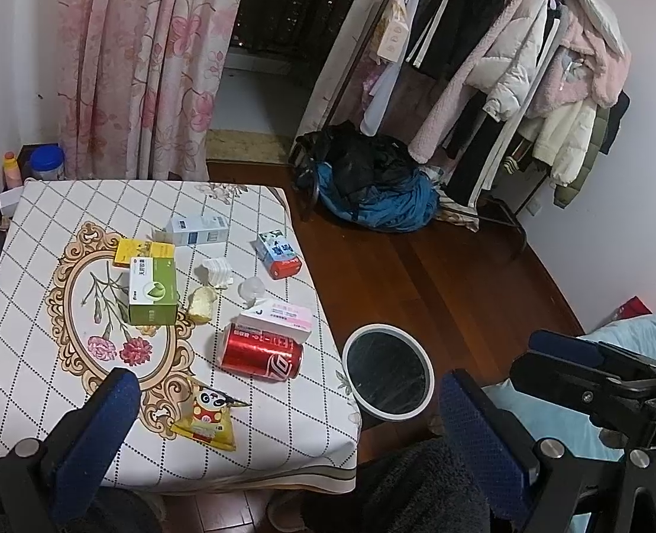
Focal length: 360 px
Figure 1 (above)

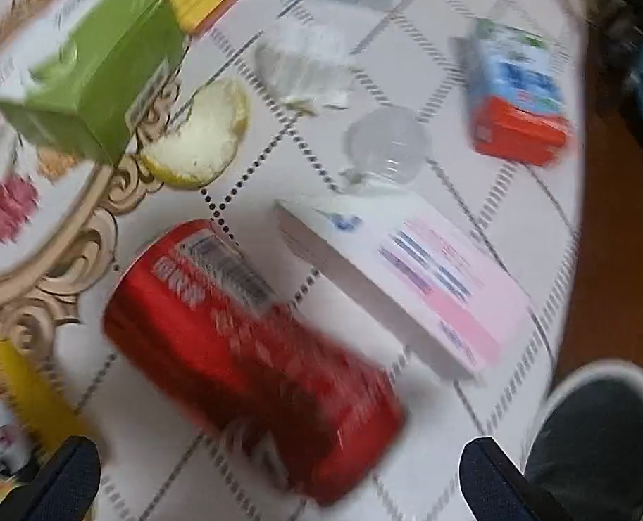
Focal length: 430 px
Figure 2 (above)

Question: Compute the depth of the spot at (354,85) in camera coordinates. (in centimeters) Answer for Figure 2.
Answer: 24.2 cm

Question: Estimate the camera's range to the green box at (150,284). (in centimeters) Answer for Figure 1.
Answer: 46.3 cm

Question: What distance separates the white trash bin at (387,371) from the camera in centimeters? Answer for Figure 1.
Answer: 95.3 cm

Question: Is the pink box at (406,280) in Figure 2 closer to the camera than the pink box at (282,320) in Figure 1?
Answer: yes

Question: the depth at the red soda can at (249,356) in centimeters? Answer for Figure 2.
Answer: 13.7 cm

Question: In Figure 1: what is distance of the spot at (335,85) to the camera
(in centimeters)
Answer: 135.0 cm

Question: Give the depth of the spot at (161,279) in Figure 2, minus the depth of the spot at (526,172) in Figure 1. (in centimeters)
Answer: -182.2 cm

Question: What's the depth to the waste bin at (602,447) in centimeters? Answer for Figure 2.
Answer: 44.9 cm

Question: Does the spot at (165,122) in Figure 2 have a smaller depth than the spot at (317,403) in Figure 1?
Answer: yes

